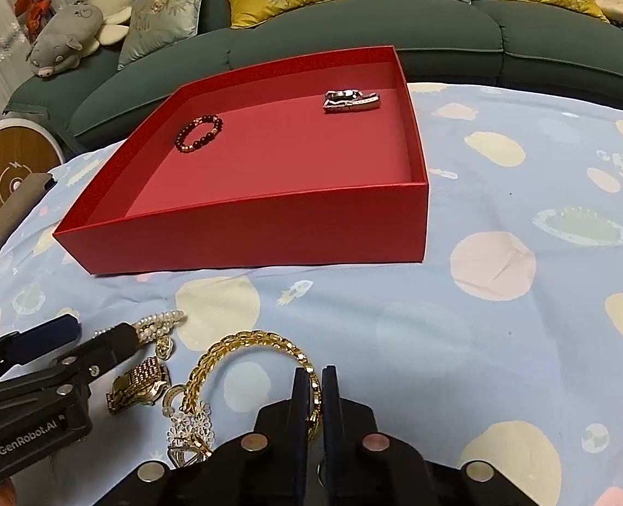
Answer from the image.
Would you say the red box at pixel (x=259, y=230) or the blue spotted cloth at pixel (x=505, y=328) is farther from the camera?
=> the red box
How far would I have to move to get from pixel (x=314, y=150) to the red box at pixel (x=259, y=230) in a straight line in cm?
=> 12.2 cm
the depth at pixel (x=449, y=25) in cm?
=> 62.5 cm
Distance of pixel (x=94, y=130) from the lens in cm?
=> 95.3 cm
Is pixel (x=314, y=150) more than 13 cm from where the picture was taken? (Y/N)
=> Y
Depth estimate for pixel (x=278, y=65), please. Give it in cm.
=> 31.0 cm
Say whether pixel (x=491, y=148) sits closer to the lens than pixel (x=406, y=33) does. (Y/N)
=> Y
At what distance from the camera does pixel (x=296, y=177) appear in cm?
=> 23.5 cm
